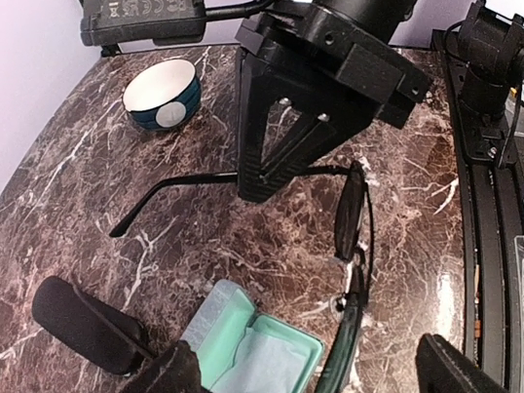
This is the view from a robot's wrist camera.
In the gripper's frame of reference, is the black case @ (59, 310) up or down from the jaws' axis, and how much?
down: 143 mm
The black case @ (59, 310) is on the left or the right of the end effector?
left
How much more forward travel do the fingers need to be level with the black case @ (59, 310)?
123 mm
